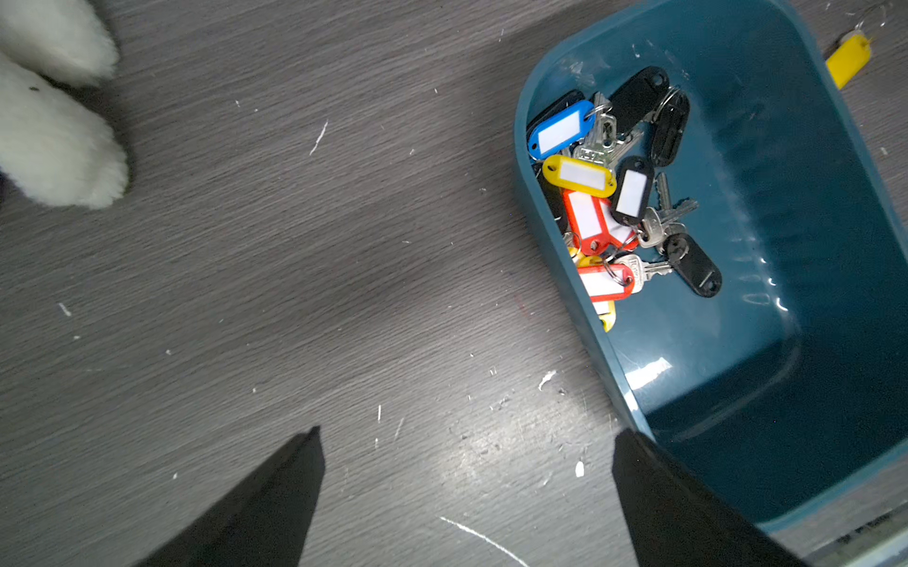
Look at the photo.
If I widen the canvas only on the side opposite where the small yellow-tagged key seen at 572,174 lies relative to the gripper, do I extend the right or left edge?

left

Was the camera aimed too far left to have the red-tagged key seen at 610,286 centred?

yes

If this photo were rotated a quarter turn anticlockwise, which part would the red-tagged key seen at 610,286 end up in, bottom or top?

top

